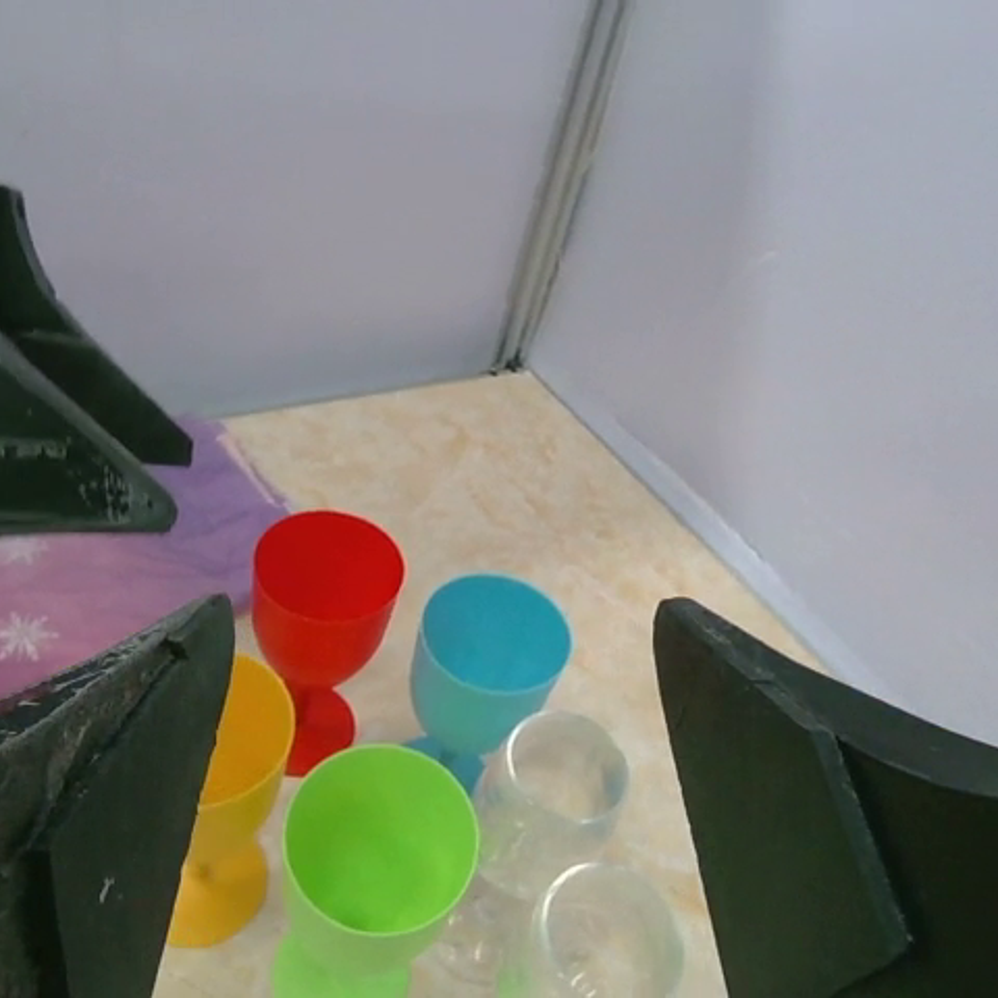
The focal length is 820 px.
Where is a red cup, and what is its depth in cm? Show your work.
Pixel: (329, 570)
Edge pixels: (254, 624), (369, 660)
Size in the image = √((369 − 254)² + (660 − 624)²) = 121 px
Real size ≈ 6.5 cm
Distance from the camera = focal length × real size ÷ size in the image = 820 × 6.5 ÷ 121 = 44.0 cm
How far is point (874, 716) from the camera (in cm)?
9.1
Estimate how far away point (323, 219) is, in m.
0.775
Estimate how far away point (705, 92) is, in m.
0.733
